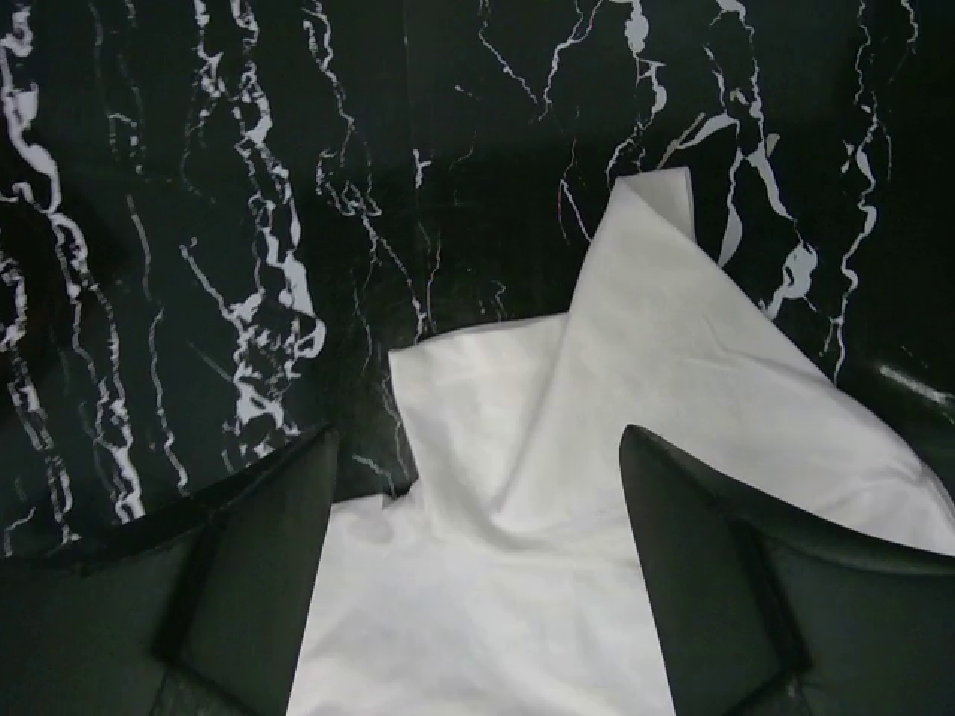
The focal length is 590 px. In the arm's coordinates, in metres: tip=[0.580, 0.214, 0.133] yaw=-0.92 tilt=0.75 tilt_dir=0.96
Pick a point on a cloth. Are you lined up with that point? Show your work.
Cloth: pixel (485, 592)
Going straight down, the gripper lands at: (548, 370)
Gap right in the picture ≈ -0.031 m
Gap up in the picture ≈ -0.113 m
Picture right, in the arm's axes = (cos(yaw), sin(yaw)) = (cos(-0.92), sin(-0.92)) = (0.606, -0.796)
Picture up, in the arm's axes = (-sin(yaw), cos(yaw)) = (0.796, 0.606)
Move = gap right · picture right + gap up · picture up = -0.031 · (0.606, -0.796) + (-0.113) · (0.796, 0.606) = (-0.109, -0.044) m
New position = tip + move = (0.580, 0.214) + (-0.109, -0.044) = (0.471, 0.170) m
Distance to move = √((-0.109)² + (-0.044)²) = 0.118 m
Lined up (within 0.02 m)? 0.118 ≥ 0.02, so no
